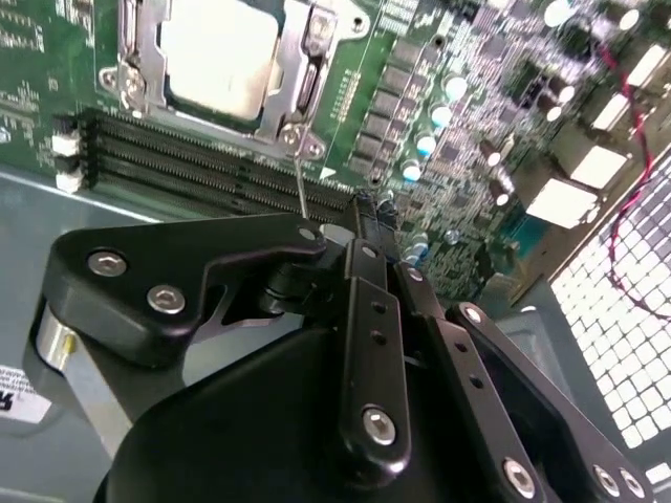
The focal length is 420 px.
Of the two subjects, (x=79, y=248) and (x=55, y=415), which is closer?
(x=79, y=248)

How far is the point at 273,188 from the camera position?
0.206 metres

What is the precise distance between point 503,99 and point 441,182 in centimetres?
4.5

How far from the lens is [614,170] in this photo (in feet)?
0.518

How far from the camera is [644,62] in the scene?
0.146m

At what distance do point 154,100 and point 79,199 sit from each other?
0.074m

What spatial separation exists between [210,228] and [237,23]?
101 millimetres

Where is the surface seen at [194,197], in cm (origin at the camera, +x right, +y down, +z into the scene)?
(-7.1, -2.6, 21.2)

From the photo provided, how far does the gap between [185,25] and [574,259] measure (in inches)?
7.19

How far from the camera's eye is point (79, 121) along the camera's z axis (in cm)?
17.9

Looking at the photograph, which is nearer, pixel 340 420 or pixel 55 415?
pixel 340 420

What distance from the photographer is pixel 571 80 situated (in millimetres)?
164

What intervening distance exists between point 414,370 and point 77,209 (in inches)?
7.57

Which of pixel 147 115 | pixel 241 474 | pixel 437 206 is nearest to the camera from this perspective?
pixel 241 474

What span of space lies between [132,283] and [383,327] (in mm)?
48

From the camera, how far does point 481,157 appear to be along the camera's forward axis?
0.189 meters

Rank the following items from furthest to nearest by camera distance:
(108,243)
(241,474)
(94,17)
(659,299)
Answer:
(94,17)
(659,299)
(108,243)
(241,474)

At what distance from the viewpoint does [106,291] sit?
66mm

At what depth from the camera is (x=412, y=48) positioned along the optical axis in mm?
157

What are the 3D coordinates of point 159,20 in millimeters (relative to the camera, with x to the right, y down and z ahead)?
(-66, -87, 157)

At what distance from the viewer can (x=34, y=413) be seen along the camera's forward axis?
0.441 ft

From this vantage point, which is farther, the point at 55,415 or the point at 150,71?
the point at 150,71

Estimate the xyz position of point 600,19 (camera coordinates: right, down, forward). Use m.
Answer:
(0.098, -0.085, 0.152)
